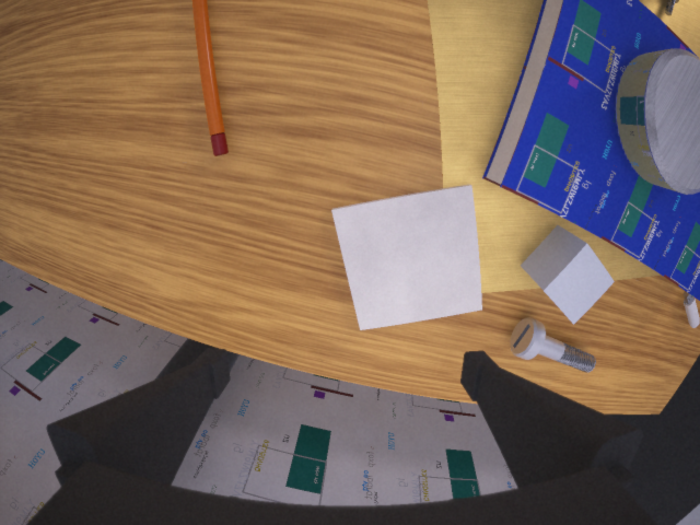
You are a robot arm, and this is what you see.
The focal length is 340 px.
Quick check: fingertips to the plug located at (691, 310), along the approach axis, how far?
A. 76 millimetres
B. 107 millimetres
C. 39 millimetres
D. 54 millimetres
A
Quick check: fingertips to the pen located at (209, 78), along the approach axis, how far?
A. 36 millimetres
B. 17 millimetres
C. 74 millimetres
C
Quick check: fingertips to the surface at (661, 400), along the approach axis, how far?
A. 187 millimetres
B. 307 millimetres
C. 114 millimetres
C
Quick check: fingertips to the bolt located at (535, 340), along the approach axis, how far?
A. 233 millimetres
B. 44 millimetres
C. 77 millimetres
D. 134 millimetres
C
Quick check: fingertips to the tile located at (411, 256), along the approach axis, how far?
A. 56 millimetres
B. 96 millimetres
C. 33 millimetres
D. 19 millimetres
B
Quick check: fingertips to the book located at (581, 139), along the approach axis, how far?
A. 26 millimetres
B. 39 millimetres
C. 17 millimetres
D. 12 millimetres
B
